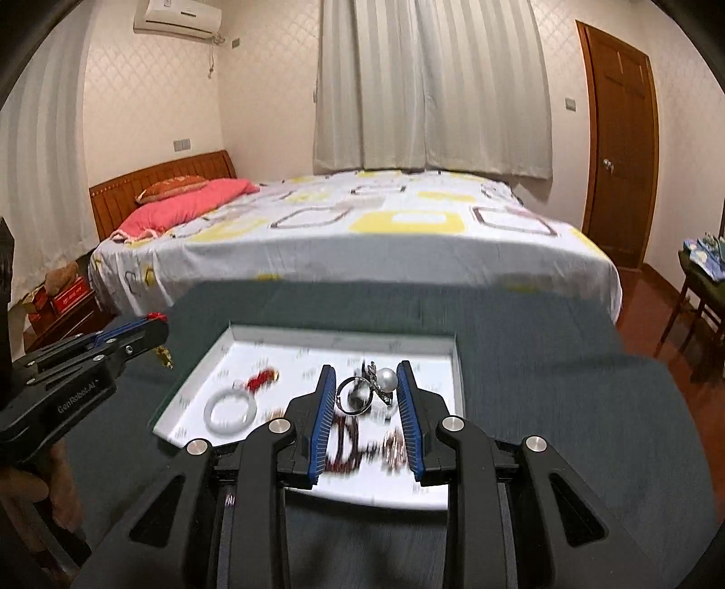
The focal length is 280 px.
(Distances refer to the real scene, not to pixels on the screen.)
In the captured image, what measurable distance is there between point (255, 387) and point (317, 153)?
1.901m

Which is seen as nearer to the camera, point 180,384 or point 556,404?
point 556,404

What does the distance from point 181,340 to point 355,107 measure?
181.4cm

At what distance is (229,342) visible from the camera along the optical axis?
1.268 ft

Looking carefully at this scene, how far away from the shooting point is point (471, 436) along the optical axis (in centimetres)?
6.9

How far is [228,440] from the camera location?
249mm

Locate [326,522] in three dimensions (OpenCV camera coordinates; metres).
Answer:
(-0.033, 0.184, 0.179)

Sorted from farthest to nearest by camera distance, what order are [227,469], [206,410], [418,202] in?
[418,202] > [206,410] > [227,469]

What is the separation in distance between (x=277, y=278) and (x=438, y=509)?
0.580 m

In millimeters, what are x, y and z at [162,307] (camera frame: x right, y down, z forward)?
(-726, 13, 798)

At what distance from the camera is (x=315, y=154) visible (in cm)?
179.3

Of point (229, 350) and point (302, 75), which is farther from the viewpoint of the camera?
point (302, 75)

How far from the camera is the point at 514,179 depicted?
61.90 inches

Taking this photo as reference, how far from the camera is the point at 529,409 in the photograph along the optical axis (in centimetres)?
25.3

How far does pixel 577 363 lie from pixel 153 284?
1.150m

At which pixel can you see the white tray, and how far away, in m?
[217, 357], 0.357 m

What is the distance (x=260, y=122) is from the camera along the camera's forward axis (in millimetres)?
1746

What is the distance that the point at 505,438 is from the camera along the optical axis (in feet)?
0.757
